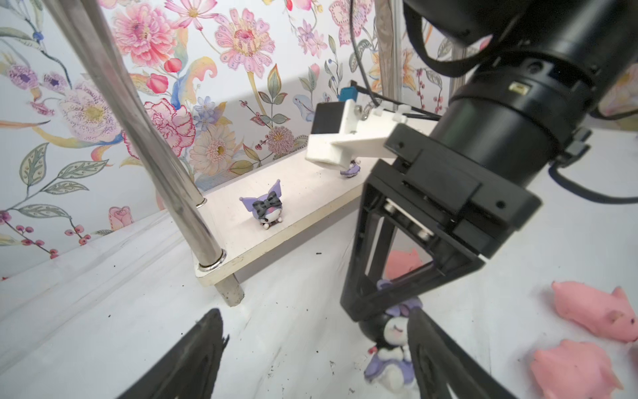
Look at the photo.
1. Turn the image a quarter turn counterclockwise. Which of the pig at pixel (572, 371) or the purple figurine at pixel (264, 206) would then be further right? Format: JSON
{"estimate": "the pig"}
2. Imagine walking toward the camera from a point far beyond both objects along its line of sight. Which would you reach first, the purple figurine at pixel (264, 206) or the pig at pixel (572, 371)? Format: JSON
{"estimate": "the purple figurine"}
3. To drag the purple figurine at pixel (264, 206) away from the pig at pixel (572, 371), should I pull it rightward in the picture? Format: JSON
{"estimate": "no"}
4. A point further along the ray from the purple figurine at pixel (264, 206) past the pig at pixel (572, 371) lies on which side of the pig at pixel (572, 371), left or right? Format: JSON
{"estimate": "right"}
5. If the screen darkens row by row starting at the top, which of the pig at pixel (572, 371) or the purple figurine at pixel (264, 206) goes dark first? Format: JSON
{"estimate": "the purple figurine"}
